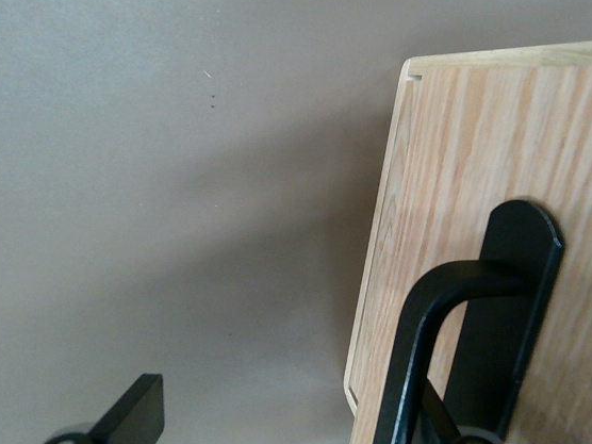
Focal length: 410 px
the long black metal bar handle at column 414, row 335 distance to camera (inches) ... 5.1
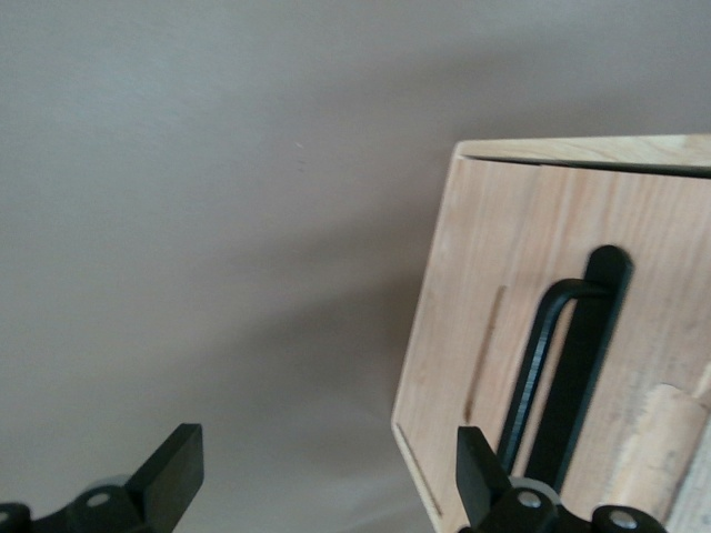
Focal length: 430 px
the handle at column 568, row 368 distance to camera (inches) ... 9.4
